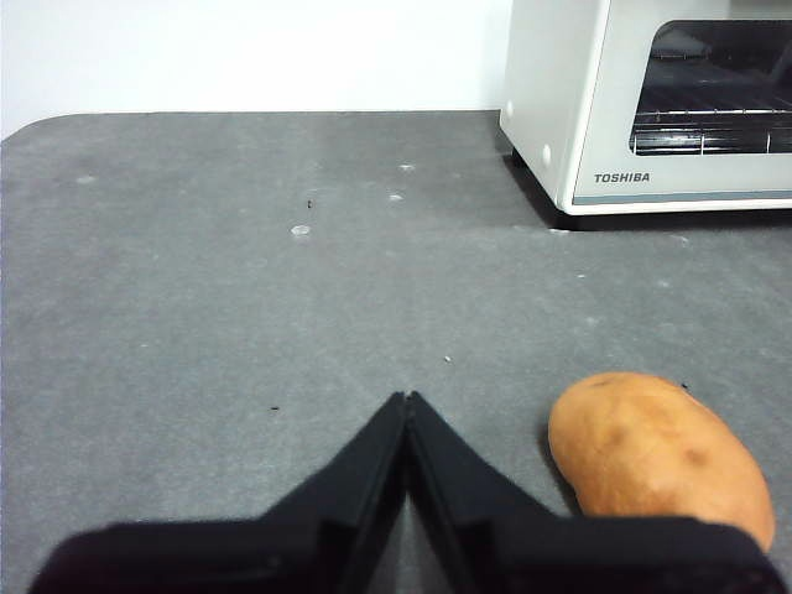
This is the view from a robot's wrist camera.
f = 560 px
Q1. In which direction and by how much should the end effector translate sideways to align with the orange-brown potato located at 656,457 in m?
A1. From here, 0.086 metres to the right.

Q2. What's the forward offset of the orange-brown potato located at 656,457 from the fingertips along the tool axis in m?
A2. Looks like 0.059 metres.

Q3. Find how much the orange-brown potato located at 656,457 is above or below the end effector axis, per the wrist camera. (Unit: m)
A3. Move 0.049 metres down.

